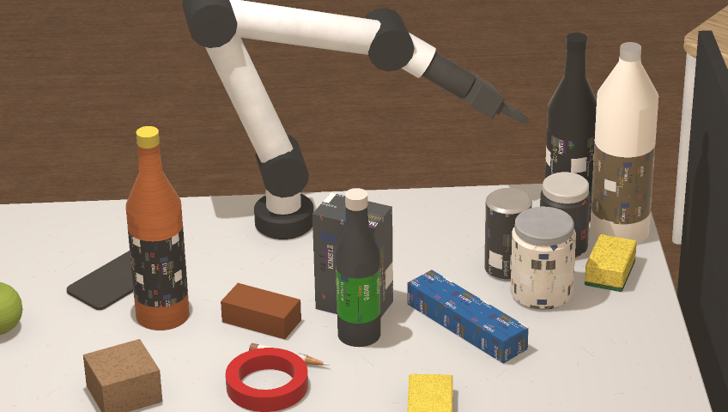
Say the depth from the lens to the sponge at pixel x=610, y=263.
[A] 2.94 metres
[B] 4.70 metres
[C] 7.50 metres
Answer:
A
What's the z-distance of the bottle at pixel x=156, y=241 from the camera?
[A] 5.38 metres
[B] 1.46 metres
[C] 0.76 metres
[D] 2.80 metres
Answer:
D
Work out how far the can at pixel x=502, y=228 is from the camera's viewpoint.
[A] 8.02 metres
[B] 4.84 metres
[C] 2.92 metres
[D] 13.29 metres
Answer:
C
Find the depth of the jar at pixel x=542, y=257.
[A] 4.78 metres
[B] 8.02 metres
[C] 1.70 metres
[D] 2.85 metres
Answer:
D
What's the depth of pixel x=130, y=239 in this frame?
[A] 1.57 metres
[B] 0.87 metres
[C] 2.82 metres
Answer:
C
